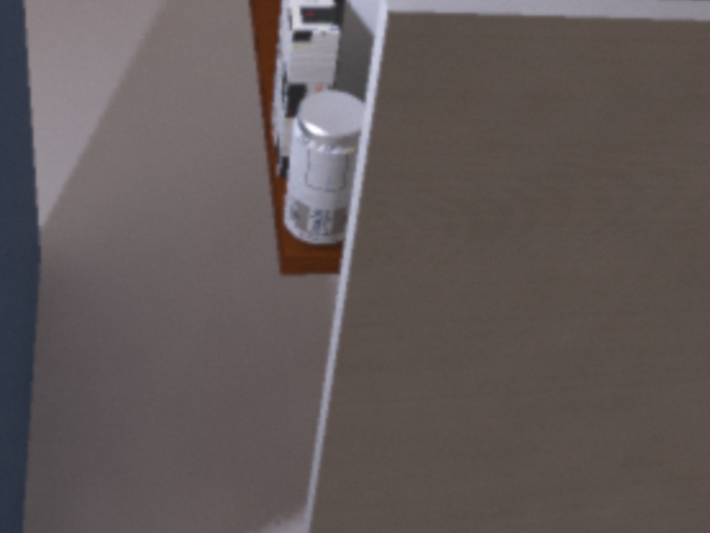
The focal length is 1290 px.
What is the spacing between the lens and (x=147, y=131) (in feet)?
7.693

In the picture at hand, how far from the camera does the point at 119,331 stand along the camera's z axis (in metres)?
2.030

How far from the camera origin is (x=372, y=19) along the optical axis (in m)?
1.271

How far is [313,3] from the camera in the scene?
1.228 m

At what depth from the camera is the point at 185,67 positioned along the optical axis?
247.9 cm

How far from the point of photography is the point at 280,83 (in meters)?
1.300

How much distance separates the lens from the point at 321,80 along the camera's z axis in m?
1.241

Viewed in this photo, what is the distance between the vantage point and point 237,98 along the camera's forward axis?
2433 millimetres

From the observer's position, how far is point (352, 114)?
1.189 meters
